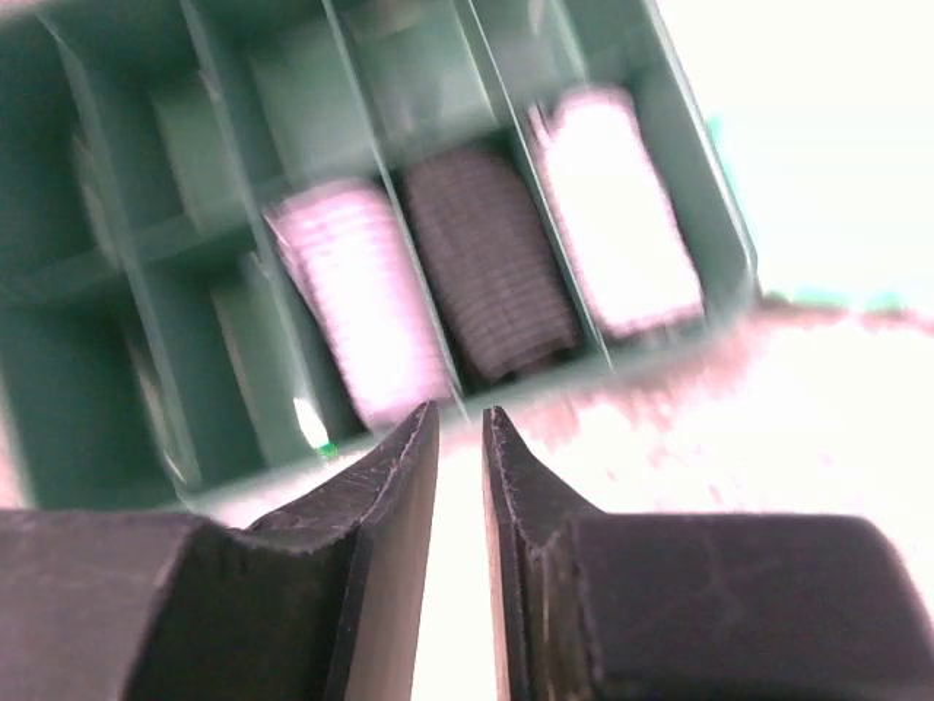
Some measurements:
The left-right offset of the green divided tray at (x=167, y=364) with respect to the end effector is thirteen centimetres left.
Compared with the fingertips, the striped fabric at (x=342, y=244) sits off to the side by five centimetres left.
